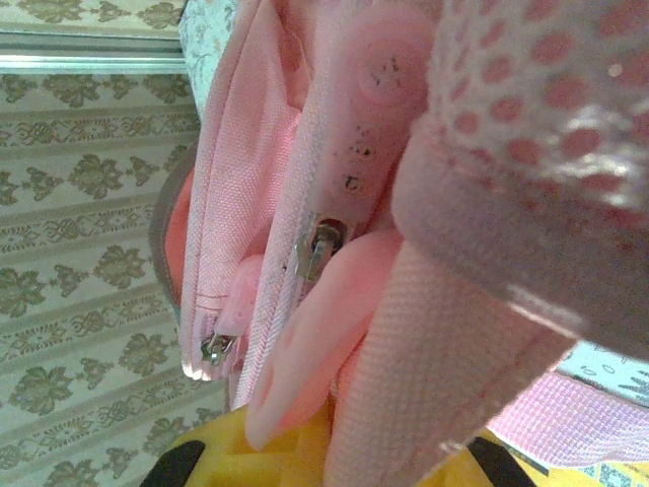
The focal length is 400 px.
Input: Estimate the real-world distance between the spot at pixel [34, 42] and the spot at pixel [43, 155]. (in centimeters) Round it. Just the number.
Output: 15
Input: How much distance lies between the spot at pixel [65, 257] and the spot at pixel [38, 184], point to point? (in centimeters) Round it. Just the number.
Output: 11
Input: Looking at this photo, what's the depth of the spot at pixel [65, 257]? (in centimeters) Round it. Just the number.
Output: 57
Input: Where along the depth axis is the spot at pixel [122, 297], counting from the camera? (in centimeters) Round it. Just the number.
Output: 60
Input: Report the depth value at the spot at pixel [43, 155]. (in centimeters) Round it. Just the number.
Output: 56
